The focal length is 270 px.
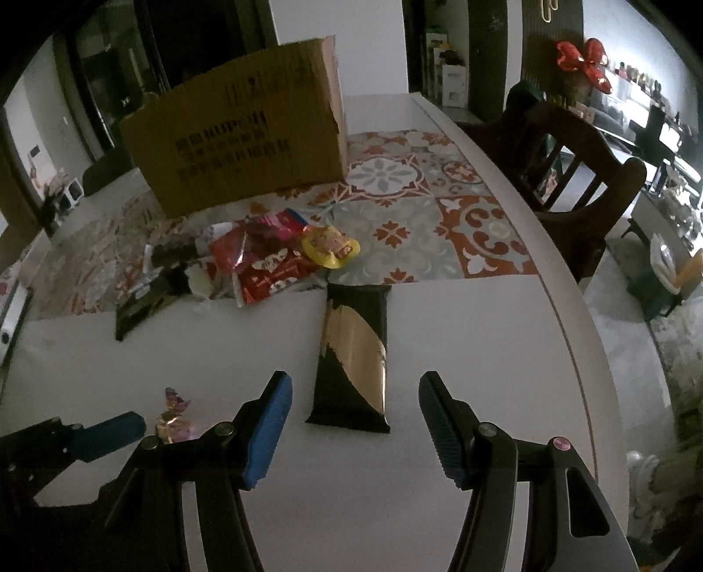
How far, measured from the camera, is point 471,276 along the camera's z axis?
17.2 centimetres

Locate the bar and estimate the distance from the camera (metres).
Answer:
[354, 357], 0.135 metres

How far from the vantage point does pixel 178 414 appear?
0.125 meters

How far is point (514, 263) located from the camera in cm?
17.4

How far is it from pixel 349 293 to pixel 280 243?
6.8 cm

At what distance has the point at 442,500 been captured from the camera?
9.9 centimetres

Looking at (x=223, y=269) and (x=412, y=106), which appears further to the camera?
(x=412, y=106)

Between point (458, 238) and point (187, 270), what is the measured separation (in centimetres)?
22.7

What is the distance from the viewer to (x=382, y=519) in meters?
0.098

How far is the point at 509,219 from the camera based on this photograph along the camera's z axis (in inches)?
7.94

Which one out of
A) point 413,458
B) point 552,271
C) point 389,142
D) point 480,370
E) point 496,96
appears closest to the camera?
point 413,458

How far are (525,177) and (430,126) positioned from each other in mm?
237

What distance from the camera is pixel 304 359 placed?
0.498ft

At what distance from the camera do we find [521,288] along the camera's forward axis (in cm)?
16.1

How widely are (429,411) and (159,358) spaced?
0.187 metres

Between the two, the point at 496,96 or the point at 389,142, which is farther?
the point at 496,96

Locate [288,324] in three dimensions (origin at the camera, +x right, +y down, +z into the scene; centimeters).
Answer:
(-4.2, 1.4, 16.6)

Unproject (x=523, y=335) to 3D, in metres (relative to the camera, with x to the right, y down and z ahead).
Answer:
(0.103, 0.020, 0.142)
